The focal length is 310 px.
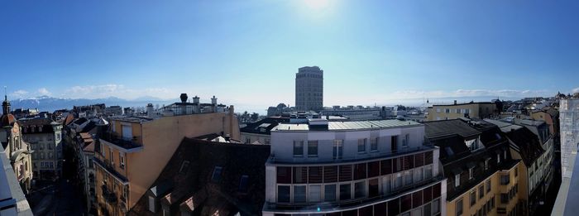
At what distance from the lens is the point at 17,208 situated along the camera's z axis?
11.0 feet

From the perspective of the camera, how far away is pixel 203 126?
33.2m

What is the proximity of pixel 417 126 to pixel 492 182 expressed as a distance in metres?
15.9

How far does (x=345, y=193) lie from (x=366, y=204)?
1652mm

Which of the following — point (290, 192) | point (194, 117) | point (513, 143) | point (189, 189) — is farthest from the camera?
point (513, 143)

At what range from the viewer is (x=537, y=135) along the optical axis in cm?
4566

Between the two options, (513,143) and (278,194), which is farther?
(513,143)

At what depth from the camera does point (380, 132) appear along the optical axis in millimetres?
23453

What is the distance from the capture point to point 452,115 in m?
69.1

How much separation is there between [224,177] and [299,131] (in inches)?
310

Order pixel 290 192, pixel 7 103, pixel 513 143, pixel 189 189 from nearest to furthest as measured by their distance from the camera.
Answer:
pixel 290 192
pixel 189 189
pixel 513 143
pixel 7 103

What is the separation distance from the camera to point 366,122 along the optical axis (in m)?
25.7

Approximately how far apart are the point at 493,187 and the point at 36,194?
8299 cm

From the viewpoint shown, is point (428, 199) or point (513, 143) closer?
point (428, 199)

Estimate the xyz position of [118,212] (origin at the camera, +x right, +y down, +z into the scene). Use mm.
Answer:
(-16475, 10052, 29469)

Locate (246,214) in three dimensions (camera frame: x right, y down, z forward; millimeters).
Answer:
(-3041, 7618, 21812)

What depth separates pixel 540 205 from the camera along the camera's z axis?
45125 mm

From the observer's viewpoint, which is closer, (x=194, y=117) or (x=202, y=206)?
(x=202, y=206)

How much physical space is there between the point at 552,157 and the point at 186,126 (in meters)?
68.6

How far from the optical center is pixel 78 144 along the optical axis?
6444 cm

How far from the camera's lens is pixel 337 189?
69.5ft

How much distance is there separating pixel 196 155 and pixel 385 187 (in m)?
16.5

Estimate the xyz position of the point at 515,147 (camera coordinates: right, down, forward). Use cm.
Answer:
(2825, 496, 3816)
